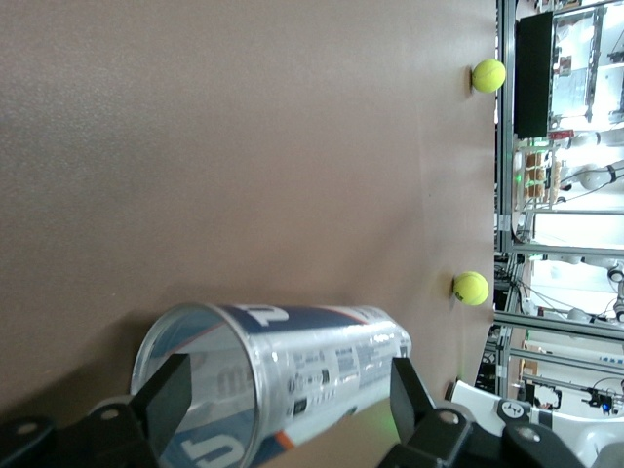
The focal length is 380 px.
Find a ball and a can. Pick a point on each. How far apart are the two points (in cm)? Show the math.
Ball: at (488, 73), depth ≈ 78.7 cm
Can: at (280, 372), depth ≈ 15.2 cm
Gap across the image ≈ 55.1 cm
Depth gap = 78.7 − 15.2 = 63.5 cm
Straight-line distance = √(gap across the image² + depth gap²) = √(55.1² + 63.5²) = 84.1 cm
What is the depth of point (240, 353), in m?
0.173
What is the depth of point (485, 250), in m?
1.128
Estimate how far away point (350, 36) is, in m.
0.338
